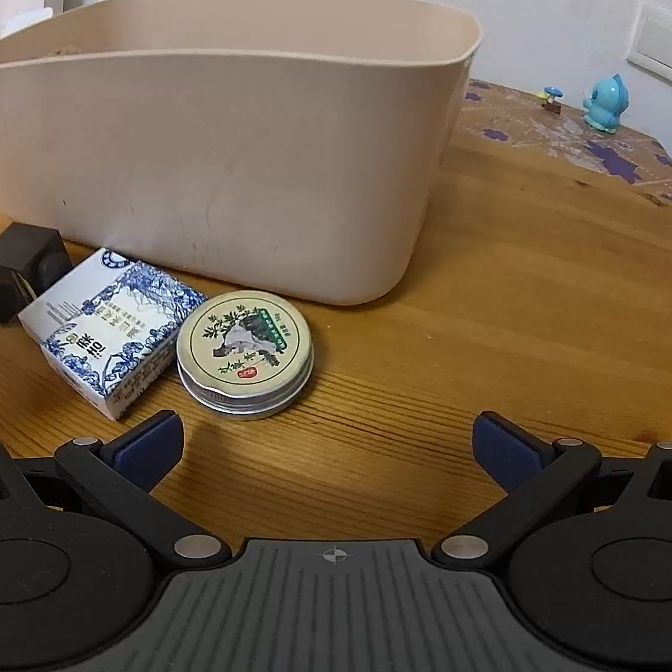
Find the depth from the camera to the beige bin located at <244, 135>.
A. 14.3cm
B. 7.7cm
A
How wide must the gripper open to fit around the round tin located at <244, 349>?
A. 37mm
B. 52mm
B
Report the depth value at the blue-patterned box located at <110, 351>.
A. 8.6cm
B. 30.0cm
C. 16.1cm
C
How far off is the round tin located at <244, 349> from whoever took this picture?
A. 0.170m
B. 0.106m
A
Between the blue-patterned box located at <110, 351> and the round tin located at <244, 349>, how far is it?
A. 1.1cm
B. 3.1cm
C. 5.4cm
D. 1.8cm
C
